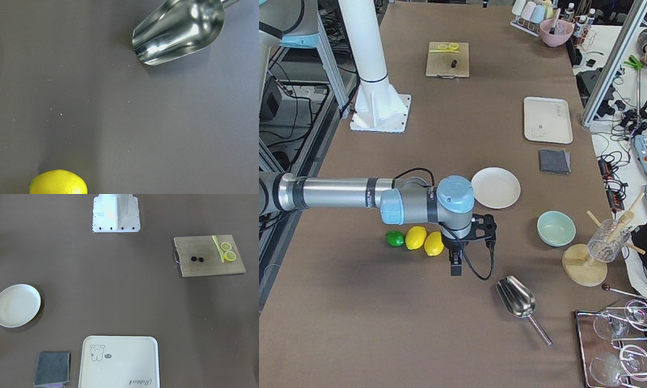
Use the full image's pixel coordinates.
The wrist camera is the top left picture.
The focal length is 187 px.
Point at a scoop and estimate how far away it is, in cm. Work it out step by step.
Position in the image: (177, 32)
Edge pixels: (132, 43), (223, 11)
Size in the image = √((223 − 132)² + (43 − 11)²) = 96 px
Actual size ≈ 14.9 cm
Distance = focal length × actual size ÷ size in the image = 187 × 14.9 ÷ 96 = 29.0 cm
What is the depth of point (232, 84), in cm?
33.4
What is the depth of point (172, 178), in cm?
33.1
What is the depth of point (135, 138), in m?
0.328
